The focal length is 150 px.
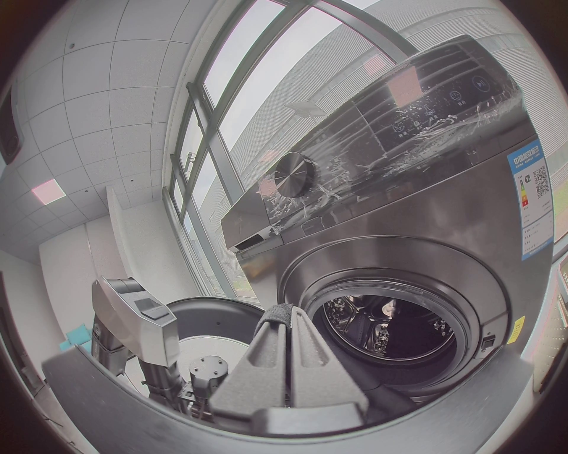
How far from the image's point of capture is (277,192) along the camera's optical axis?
0.233 metres

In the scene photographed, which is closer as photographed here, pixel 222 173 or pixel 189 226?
pixel 222 173

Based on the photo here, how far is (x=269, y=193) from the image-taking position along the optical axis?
247 millimetres

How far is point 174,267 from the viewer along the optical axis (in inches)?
117.03

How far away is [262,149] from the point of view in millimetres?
1103

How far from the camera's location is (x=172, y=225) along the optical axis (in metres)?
3.221

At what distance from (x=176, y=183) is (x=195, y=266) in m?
1.906

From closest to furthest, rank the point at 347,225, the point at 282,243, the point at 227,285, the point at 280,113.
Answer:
the point at 347,225
the point at 282,243
the point at 280,113
the point at 227,285

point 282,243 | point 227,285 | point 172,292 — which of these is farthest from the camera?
point 172,292

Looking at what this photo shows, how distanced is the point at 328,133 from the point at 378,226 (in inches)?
4.80

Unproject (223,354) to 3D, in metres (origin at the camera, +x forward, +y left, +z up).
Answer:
(0.263, 0.132, -0.281)

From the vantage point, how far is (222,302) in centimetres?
30.7

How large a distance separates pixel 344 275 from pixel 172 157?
11.612 feet

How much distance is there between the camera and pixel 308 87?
711 millimetres

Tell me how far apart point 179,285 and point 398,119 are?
3944mm

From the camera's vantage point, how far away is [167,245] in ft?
10.008

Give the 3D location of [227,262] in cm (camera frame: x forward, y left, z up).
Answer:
(220.4, 84.8, -52.9)

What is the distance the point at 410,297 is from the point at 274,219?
22.5 cm

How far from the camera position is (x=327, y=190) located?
0.568 ft

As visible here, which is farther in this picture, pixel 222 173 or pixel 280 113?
pixel 222 173

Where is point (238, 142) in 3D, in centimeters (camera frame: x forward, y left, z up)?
(126.6, 41.5, 76.9)

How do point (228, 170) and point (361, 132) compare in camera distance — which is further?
point (228, 170)

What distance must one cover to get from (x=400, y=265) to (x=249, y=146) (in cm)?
133.3
